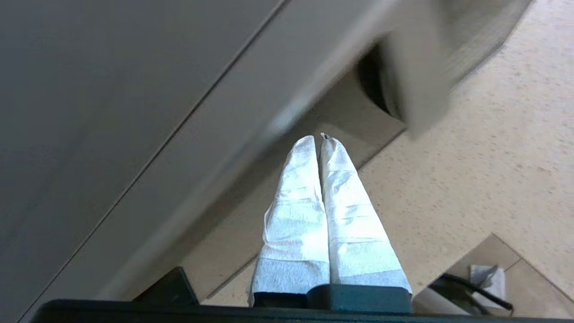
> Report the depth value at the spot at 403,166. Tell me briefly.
Looks like 35.7 centimeters.
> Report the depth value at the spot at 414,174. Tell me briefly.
Looks like 35.3 centimeters.
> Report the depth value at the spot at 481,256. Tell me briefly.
Looks like 32.7 centimeters.
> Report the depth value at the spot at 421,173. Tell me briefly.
Looks like 35.0 centimeters.
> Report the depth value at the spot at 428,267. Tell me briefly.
Looks like 34.3 centimeters.
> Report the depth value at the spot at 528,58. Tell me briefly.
Looks like 31.6 centimeters.
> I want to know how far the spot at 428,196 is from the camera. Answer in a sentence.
Its depth is about 34.7 centimeters.
